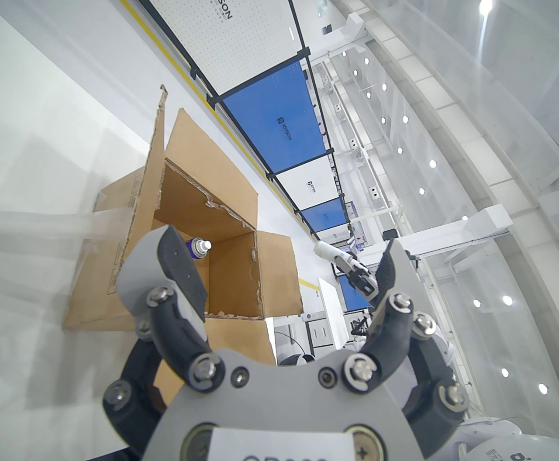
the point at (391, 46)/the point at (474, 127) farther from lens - The point at (391, 46)
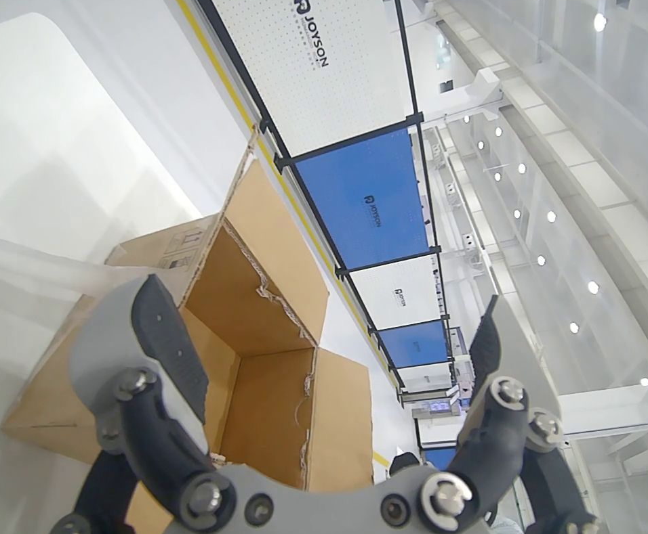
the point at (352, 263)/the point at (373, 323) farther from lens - The point at (373, 323)
